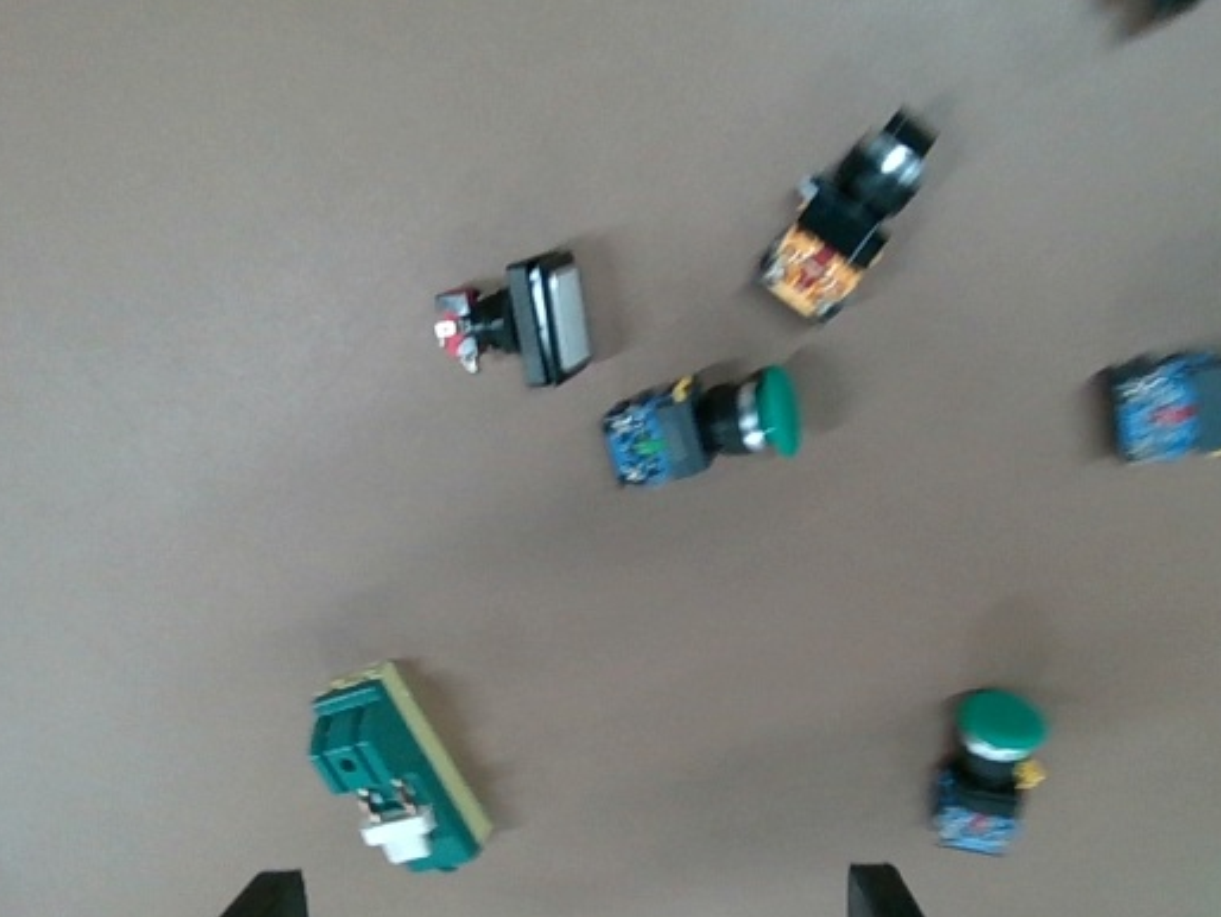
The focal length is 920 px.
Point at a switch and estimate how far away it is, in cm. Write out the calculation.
Pixel: (400, 768)
Endpoints: (335, 680), (448, 870)
Apparent size = √((448 − 335)² + (870 − 680)²) = 221 px
Actual size ≈ 12.5 cm
Depth = focal length × actual size / apparent size = 920 × 12.5 / 221 = 52.0 cm
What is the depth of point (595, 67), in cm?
34.9
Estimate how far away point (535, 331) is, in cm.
36.5
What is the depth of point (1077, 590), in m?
0.401
